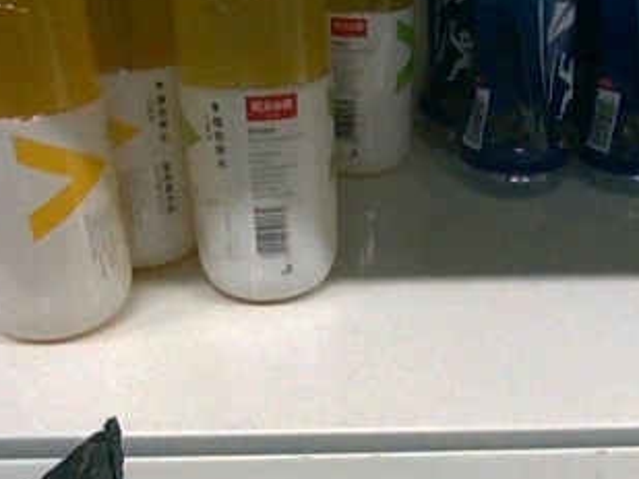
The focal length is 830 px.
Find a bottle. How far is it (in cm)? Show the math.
Pixel: (251, 5)
Opposite edges: (182, 82), (330, 72)
Span in pixels = √((330 − 182)² + (82 − 72)²) = 148 px
Real span ≈ 6.2 cm
Distance from the camera = focal length × real span / span in pixels = 830 × 6.2 / 148 = 34.8 cm
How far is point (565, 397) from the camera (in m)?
0.333
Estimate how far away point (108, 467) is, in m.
0.093
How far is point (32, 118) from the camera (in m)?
0.310
